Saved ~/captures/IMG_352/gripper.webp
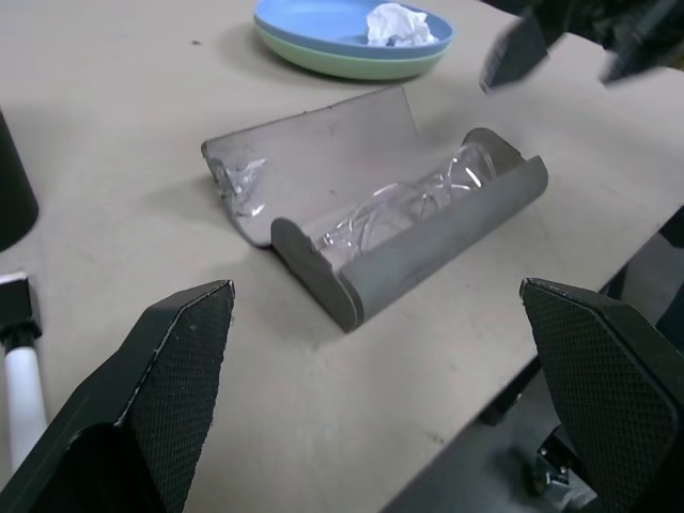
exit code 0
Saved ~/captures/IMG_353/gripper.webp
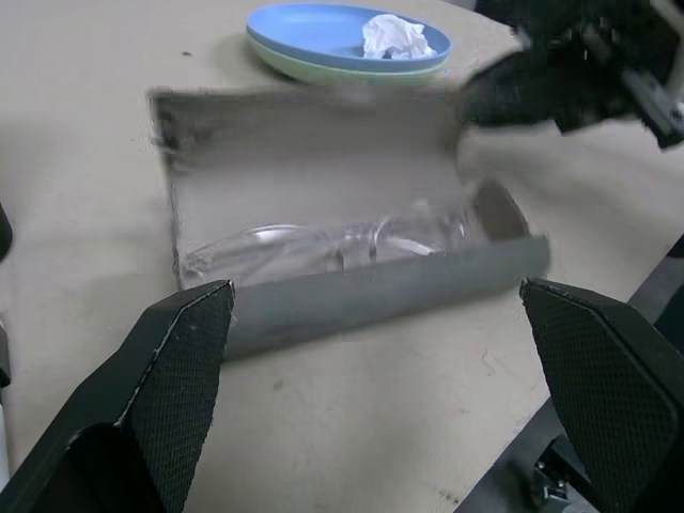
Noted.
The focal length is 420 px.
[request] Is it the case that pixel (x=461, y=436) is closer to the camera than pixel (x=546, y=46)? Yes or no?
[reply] Yes
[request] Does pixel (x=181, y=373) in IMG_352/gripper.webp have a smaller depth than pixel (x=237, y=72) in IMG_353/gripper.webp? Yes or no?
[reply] Yes
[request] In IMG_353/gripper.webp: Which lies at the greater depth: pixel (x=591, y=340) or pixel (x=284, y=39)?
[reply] Pixel (x=284, y=39)
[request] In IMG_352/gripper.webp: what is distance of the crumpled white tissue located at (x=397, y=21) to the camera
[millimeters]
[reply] 381 millimeters
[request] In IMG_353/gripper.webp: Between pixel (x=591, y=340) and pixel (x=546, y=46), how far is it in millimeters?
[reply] 188 millimeters
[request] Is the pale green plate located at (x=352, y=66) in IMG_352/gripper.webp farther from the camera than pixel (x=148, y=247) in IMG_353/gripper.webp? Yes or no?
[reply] Yes
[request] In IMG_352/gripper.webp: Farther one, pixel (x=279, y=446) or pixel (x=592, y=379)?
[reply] Pixel (x=279, y=446)
